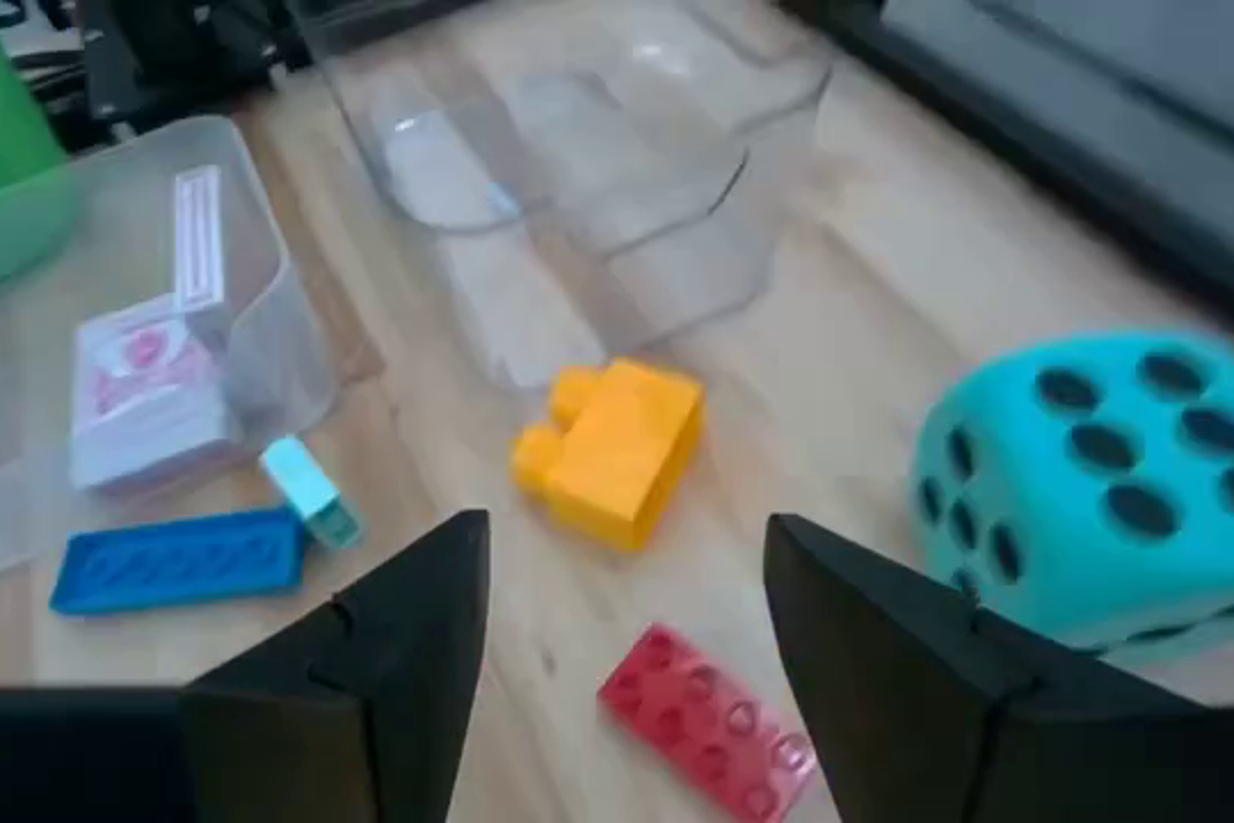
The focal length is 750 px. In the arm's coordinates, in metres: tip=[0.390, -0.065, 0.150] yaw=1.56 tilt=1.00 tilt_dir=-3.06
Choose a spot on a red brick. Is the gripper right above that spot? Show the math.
Red brick: pixel (709, 714)
Going straight down, the gripper lands at: (657, 757)
Error right in the image ~ 0.017 m
Error up in the image ~ 0.011 m
Image right, in the arm's axes = (cos(yaw), sin(yaw)) = (cos(1.56), sin(1.56)) = (0.011, 1.000)
Image up, in the arm's axes = (-sin(yaw), cos(yaw)) = (-1.000, 0.011)
Move = error right * image right + error up * image up = 0.017 * (0.011, 1.000) + 0.011 * (-1.000, 0.011) = (-0.011, 0.017) m
Target = tip + move = (0.390, -0.065) + (-0.011, 0.017) = (0.379, -0.048) m
Length of the move = sqrt((-0.011)**2 + 0.017**2) = 0.02025 m
Lined up (within 0.02 m)? 0.02025 >= 0.02, so no
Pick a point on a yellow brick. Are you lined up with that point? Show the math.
Yellow brick: pixel (611, 446)
Going straight down, the gripper lands at: (657, 757)
Error right in the image ~ -0.010 m
Error up in the image ~ 0.104 m
Image right, in the arm's axes = (cos(yaw), sin(yaw)) = (cos(1.56), sin(1.56)) = (0.011, 1.000)
Image up, in the arm's axes = (-sin(yaw), cos(yaw)) = (-1.000, 0.011)
Move = error right * image right + error up * image up = -0.010 * (0.011, 1.000) + 0.104 * (-1.000, 0.011) = (-0.104, -0.009) m
Target = tip + move = (0.390, -0.065) + (-0.104, -0.009) = (0.286, -0.074) m
Length of the move = sqrt((-0.104)**2 + (-0.009)**2) = 0.104 m
Lined up (within 0.02 m)? 0.104 >= 0.02, so no
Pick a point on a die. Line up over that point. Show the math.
Die: pixel (1075, 490)
Going straight down, the gripper lands at: (657, 757)
Error right in the image ~ 0.113 m
Error up in the image ~ 0.049 m
Image right, in the arm's axes = (cos(yaw), sin(yaw)) = (cos(1.56), sin(1.56)) = (0.011, 1.000)
Image up, in the arm's axes = (-sin(yaw), cos(yaw)) = (-1.000, 0.011)
Move = error right * image right + error up * image up = 0.113 * (0.011, 1.000) + 0.049 * (-1.000, 0.011) = (-0.048, 0.114) m
Target = tip + move = (0.390, -0.065) + (-0.048, 0.114) = (0.342, 0.049) m
Length of the move = sqrt((-0.048)**2 + 0.114**2) = 0.124 m
Lined up to begin with (within 0.02 m)? 0.124 >= 0.02, so no
